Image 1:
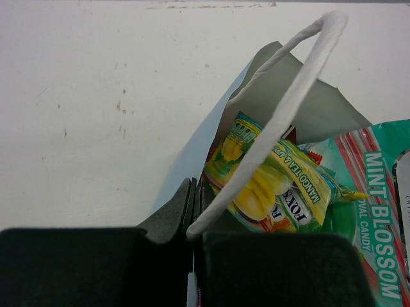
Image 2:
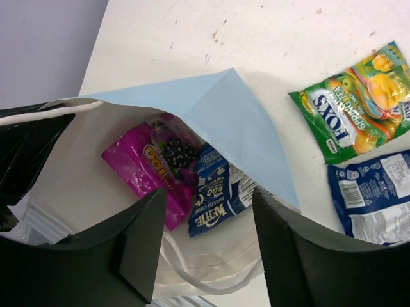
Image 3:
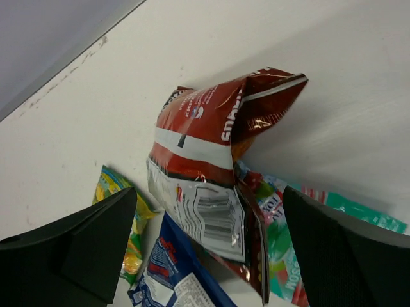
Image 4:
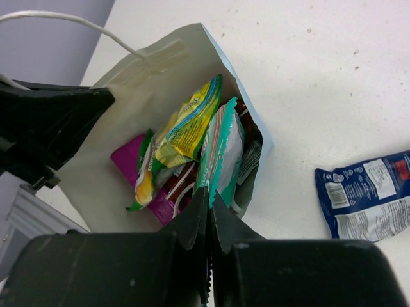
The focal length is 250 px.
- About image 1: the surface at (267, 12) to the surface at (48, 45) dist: 44.5cm
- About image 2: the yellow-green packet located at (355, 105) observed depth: 35.5cm
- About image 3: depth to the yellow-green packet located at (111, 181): 38.0cm
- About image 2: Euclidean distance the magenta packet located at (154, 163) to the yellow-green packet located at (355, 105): 29.4cm
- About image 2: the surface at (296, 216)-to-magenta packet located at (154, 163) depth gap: 23.4cm
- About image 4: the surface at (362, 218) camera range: 35.9cm
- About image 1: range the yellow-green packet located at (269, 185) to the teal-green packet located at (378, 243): 7.7cm
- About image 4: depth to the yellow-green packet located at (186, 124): 22.1cm
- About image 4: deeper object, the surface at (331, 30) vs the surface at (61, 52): the surface at (61, 52)
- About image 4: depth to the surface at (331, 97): 42.7cm
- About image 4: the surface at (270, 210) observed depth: 43.4cm
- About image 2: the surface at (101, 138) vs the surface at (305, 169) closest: the surface at (101, 138)
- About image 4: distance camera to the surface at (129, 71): 22.9cm
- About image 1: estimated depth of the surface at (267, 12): 54.9cm
